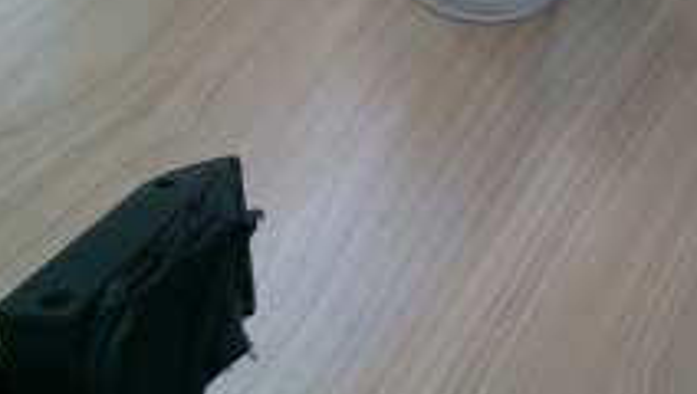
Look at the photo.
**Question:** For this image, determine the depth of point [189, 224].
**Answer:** Roughly 8.4 centimeters

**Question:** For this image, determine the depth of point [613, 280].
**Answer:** Roughly 22.1 centimeters

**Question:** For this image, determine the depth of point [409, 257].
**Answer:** Roughly 22.6 centimeters

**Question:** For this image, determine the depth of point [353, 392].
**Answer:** Roughly 20.9 centimeters

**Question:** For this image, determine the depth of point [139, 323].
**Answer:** Roughly 7.4 centimeters

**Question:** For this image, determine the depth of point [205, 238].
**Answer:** Roughly 8.5 centimeters

